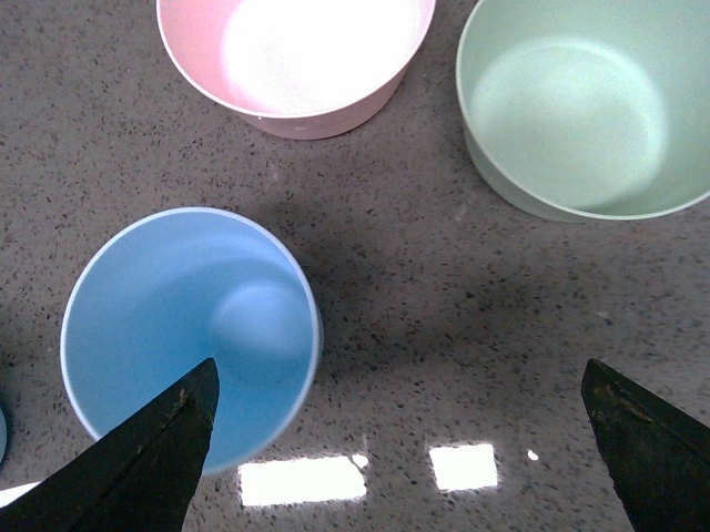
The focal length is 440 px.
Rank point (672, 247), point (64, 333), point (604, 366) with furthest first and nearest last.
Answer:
point (672, 247), point (64, 333), point (604, 366)

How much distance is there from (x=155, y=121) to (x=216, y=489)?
0.596ft

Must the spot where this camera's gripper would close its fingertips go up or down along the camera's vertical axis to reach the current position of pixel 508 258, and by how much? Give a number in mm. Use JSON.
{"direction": "up", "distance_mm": 28}

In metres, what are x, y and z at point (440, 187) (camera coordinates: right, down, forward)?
(0.041, -0.040, 0.210)

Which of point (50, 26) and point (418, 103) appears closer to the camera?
point (418, 103)

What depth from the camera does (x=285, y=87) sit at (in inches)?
8.75

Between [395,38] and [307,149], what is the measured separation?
0.070 metres

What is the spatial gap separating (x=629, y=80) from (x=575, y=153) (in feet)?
0.140

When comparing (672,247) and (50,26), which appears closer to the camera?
(672,247)

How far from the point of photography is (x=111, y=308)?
13.9 cm

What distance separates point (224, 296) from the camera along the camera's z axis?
203 mm

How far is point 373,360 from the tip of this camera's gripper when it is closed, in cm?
10.1

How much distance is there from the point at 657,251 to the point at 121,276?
220mm

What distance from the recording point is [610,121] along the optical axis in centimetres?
20.9

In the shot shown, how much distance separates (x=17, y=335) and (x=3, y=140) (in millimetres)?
104

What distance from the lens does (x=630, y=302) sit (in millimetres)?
196

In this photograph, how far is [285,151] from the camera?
0.716ft

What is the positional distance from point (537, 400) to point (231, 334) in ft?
0.460

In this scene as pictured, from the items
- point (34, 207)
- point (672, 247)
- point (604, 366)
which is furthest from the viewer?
point (34, 207)

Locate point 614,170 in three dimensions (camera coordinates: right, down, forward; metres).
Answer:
(0.120, -0.047, 0.203)

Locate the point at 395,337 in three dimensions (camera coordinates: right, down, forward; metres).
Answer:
(0.018, 0.030, 0.200)

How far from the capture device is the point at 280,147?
21.9 centimetres

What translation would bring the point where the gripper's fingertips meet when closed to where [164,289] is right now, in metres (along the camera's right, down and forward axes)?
(-0.077, -0.016, 0.059)

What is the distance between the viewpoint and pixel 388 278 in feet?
0.672

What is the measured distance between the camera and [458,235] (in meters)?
0.206

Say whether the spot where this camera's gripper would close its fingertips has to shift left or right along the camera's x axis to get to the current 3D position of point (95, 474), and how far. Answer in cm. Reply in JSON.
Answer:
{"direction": "left", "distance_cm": 4.6}

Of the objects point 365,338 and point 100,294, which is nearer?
point 100,294
